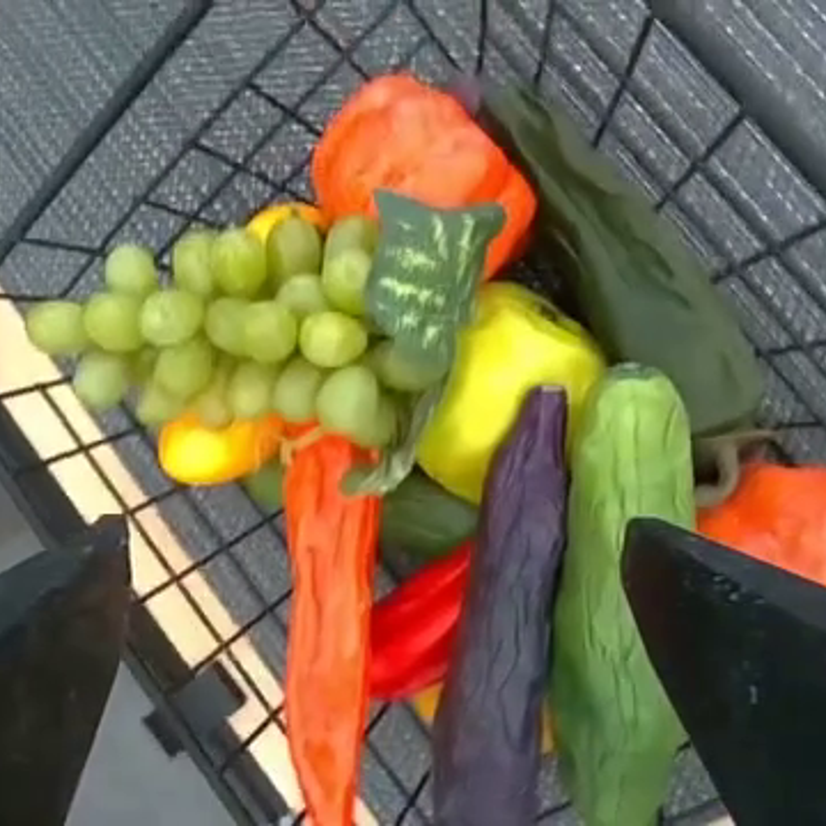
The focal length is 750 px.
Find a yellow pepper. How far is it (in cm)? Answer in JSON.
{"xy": [524, 347], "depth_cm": 22.9}
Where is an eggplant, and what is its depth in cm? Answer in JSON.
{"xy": [489, 719], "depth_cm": 21.5}
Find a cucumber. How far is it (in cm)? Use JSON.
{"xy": [616, 723], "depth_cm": 20.6}
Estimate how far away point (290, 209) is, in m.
0.273
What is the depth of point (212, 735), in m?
0.367
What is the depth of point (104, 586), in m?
0.091
